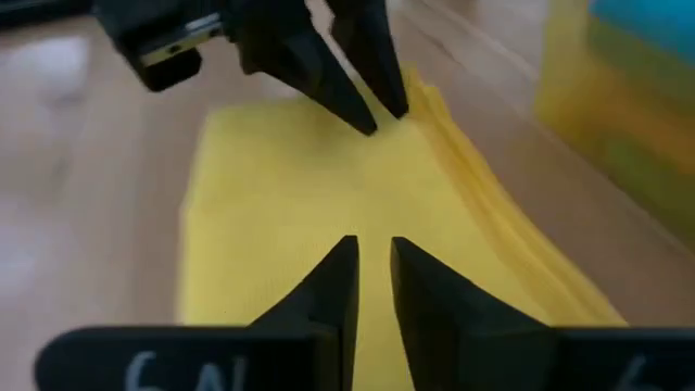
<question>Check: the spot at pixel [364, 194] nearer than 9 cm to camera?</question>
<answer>No</answer>
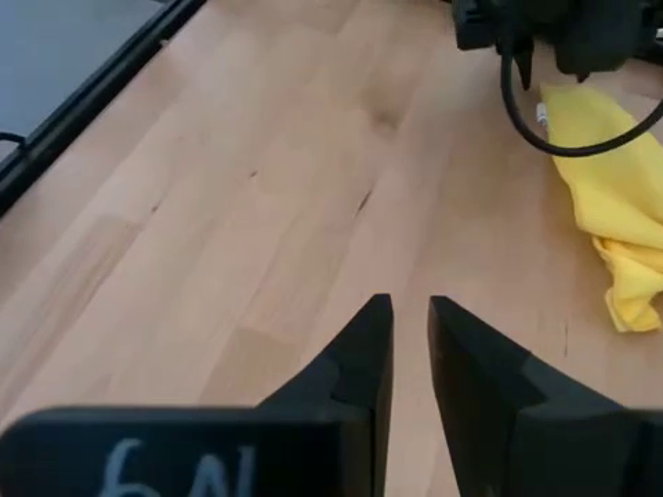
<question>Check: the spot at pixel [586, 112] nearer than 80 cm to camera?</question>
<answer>Yes</answer>
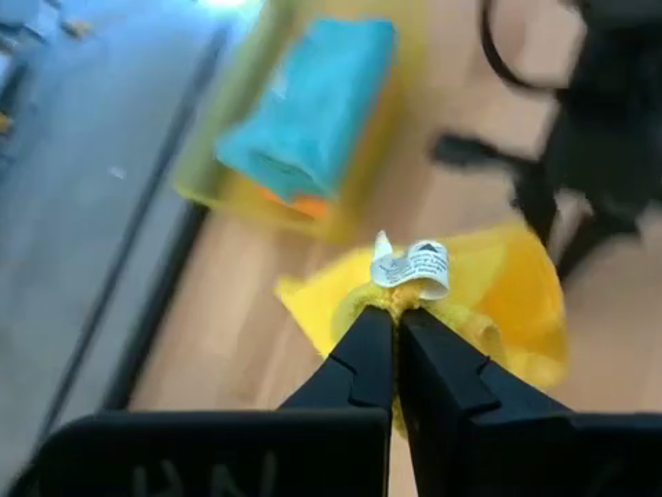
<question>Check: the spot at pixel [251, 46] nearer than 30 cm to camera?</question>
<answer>No</answer>
